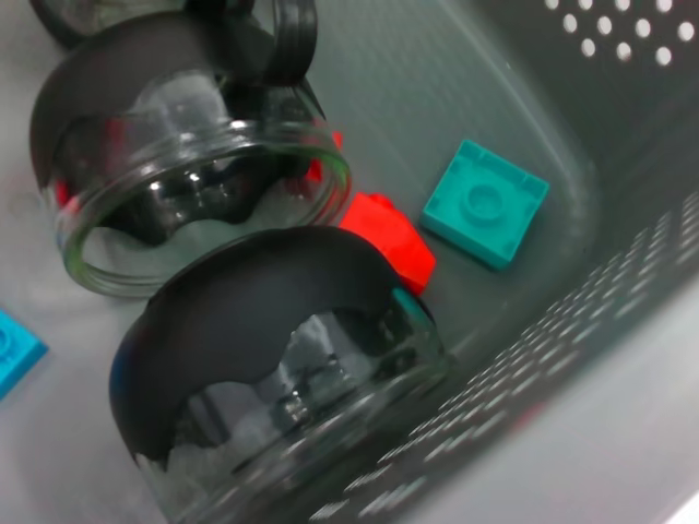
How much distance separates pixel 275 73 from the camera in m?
0.14

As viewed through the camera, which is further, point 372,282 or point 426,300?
point 426,300

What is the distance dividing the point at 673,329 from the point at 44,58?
22.7 cm

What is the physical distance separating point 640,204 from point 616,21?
0.181ft

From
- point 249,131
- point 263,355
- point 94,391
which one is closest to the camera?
point 263,355

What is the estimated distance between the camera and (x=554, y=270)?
21.9 centimetres

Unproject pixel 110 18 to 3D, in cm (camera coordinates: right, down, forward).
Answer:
(-6.8, -7.4, 19.9)

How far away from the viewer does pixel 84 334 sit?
196 mm

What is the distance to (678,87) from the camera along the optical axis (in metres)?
0.19

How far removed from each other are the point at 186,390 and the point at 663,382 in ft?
0.31

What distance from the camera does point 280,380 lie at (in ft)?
0.41

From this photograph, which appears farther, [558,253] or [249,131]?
[558,253]

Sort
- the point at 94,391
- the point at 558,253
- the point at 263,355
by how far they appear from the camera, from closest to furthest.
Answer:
the point at 263,355
the point at 94,391
the point at 558,253

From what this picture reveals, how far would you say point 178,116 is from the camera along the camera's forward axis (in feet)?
0.48

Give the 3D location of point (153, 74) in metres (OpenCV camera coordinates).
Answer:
(-0.041, -0.042, 0.146)

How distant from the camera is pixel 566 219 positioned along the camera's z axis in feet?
0.74

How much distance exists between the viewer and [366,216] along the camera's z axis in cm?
20.3

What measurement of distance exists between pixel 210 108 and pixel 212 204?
0.05 metres

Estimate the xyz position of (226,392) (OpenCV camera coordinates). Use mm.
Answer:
(-22, 24, 125)

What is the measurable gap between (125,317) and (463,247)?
10.7 centimetres

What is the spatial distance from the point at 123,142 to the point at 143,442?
0.210 ft

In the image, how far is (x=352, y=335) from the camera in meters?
0.13

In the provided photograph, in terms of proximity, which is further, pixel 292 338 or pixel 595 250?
pixel 595 250
